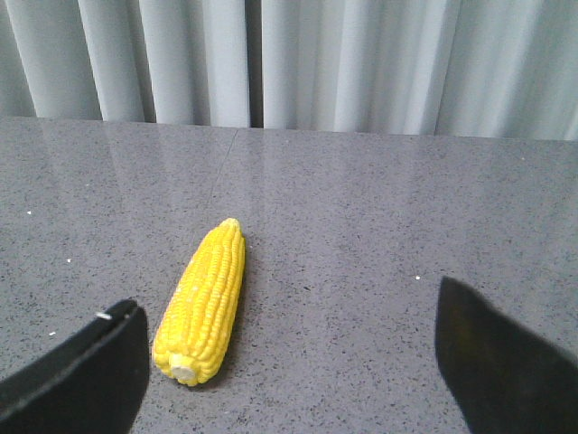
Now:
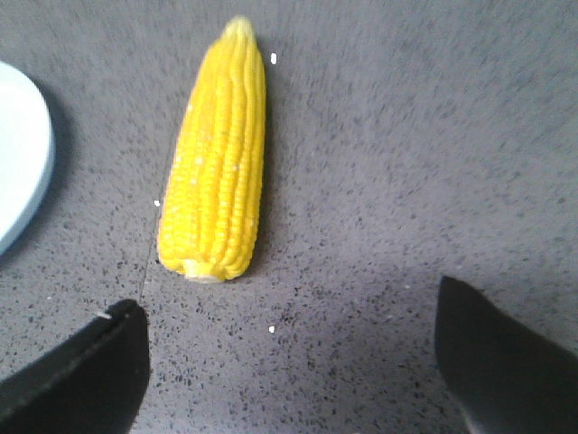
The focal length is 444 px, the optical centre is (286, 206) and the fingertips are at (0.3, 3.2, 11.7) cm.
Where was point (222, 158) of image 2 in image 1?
[211, 289]
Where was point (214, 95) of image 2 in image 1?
[210, 253]
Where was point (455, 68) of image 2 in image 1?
[375, 262]
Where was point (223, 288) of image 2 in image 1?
[193, 395]
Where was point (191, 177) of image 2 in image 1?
[188, 298]
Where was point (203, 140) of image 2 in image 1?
[200, 277]
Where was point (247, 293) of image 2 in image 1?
[211, 399]
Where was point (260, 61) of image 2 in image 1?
[243, 243]
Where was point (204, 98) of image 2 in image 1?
[203, 255]
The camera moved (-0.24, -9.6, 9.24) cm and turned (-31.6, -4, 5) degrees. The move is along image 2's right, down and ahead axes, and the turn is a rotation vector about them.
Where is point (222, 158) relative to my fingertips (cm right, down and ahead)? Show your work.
Same point in image 1: (211, 289)
Lens distortion: small
With the camera's turn undone = (211, 289) rotated by (31.6, 4, -5) degrees = (237, 41)
Parallax in y = 41 - 158 = -117 px
Pixels from centre = 41 - 206 = -165 px
Depth = (focal length * move down - pixels from centre * move ahead) / parallax = (444 * (-9.6) - (-165) * 9.24) / (-117) = (-4262.4 - (-1524.6)) / (-117) = -2737.8 / (-117) = 23.4 cm
Right of the camera = (x - centre x) * depth / focal length = (222 - 286) * 23.4 / 444 = -3.4 cm
Down from the camera = (y - centre y) * depth / focal length = (158 - 206) * 23.4 / 444 = -2.5 cm
Offset = (right, down, depth) - fingertips = (-3.4, -2.5, 23.4) - (0.3, 3.2, 11.7) = (-3.7, -5.7, 11.7) cm
Between the fingers? no
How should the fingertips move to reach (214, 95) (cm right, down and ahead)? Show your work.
Same point in image 1: (210, 253)
Lens distortion: small
With the camera's turn undone = (210, 253) rotated by (31.6, 4, -5) degrees = (230, 1)
Parallax in y = 1 - 95 = -94 px
Pixels from centre = 1 - 206 = -205 px
Depth = (focal length * move down - pixels from centre * move ahead) / parallax = (444 * (-9.6) - (-205) * 9.24) / (-94) = (-4262.4 - (-1894.2)) / (-94) = -2368.2 / (-94) = 25.2 cm
Right of the camera = (x - centre x) * depth / focal length = (214 - 286) * 25.2 / 444 = -4.1 cm
Down from the camera = (y - centre y) * depth / focal length = (95 - 206) * 25.2 / 444 = -6.3 cm
Offset = (right, down, depth) - fingertips = (-4.1, -6.3, 25.2) - (0.3, 3.2, 11.7) = (-4.4, -9.5, 13.5) cm
Between the fingers? no
